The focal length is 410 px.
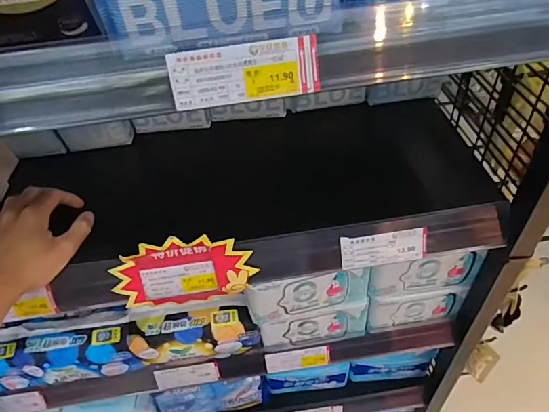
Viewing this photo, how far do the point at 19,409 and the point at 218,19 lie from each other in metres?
0.636

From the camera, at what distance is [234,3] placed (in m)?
0.268

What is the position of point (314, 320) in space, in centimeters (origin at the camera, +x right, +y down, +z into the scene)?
(5.6, 16.1, 57.4)

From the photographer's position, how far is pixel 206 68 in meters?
0.286

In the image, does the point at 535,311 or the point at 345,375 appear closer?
the point at 345,375

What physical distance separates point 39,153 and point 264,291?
380 millimetres

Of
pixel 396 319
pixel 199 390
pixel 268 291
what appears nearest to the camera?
pixel 268 291

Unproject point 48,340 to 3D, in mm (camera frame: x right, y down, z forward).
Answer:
(-295, 175, 533)

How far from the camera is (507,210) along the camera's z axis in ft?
1.465

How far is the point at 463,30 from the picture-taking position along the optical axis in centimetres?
35.0

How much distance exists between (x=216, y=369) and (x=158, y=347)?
0.362 ft

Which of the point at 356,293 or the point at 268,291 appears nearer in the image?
the point at 268,291

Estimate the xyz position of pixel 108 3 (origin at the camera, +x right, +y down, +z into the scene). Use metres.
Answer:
(-0.108, -0.132, 0.265)

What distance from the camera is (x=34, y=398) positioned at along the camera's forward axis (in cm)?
59.2

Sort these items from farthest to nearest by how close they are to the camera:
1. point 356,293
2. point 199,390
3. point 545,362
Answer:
1. point 545,362
2. point 199,390
3. point 356,293

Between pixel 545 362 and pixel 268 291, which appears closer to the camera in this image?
pixel 268 291

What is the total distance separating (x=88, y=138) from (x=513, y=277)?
1.929 ft

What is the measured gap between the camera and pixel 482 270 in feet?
1.727

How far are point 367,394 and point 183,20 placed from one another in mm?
801

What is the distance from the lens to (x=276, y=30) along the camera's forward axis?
11.24 inches

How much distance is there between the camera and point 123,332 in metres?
0.542

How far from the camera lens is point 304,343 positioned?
0.606 m
